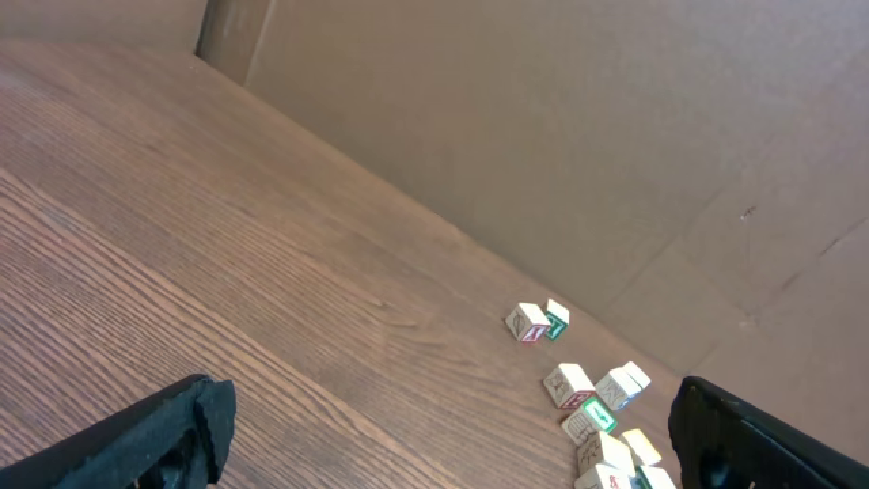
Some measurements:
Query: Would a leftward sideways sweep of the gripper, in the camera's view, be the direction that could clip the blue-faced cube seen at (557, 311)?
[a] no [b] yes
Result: [a]
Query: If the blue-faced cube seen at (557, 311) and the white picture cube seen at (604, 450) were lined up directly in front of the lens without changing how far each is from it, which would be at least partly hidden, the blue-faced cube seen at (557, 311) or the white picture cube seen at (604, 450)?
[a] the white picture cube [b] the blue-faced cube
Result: [b]
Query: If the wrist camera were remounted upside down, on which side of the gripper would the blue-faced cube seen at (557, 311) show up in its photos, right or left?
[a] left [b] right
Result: [a]
